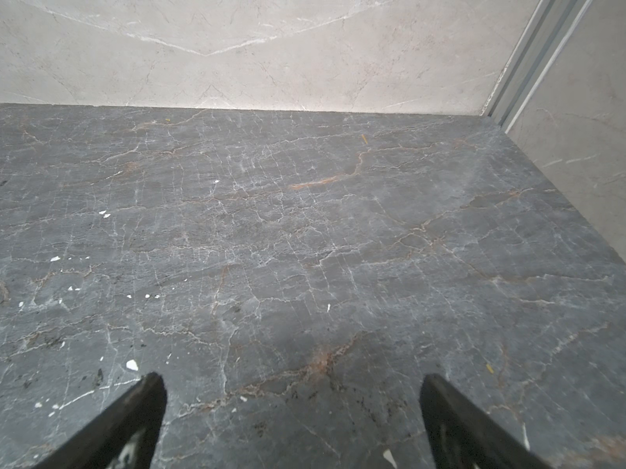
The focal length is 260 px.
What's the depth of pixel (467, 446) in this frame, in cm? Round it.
Approximately 6 cm

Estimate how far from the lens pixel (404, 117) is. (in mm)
Approximately 393 mm

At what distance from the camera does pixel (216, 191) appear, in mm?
Approximately 270 mm

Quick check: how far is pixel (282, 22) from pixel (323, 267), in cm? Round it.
Approximately 32 cm

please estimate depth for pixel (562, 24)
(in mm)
Approximately 352 mm

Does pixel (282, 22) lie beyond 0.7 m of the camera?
No

